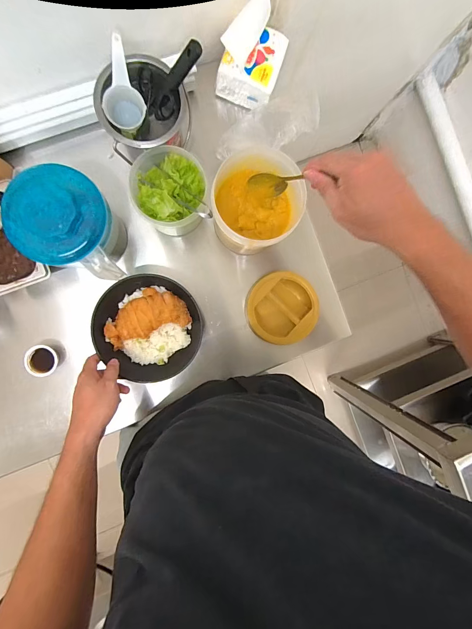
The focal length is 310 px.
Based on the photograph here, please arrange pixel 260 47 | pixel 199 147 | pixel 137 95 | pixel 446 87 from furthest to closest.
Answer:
pixel 446 87 → pixel 199 147 → pixel 260 47 → pixel 137 95

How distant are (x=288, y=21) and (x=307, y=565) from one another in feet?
2.657

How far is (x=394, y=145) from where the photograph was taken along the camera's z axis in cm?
126.9

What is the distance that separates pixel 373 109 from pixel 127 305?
122.5 centimetres

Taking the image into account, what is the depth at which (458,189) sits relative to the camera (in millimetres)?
1046

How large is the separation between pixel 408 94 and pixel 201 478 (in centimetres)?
139.9

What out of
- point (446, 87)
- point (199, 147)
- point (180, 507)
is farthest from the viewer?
point (446, 87)

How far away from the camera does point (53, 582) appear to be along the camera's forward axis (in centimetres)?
32.5

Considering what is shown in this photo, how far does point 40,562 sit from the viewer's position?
0.324 meters

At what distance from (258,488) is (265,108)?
0.597m

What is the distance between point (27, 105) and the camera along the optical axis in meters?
0.518

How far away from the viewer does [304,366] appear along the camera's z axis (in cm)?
141.0

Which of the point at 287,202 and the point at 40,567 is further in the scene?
the point at 287,202

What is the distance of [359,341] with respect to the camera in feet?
4.444

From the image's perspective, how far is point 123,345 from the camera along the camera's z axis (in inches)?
21.88

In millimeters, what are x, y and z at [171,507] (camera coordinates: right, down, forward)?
(-55, 163, 266)

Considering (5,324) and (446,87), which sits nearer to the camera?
(5,324)

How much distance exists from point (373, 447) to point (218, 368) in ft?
3.110

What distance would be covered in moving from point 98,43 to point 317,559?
2.340ft

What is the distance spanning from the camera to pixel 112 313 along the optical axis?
0.550 m

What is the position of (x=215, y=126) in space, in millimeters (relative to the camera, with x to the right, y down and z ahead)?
(-43, -392, 657)

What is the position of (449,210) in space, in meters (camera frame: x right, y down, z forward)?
(0.778, -0.380, 1.146)

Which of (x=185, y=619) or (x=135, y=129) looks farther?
(x=135, y=129)
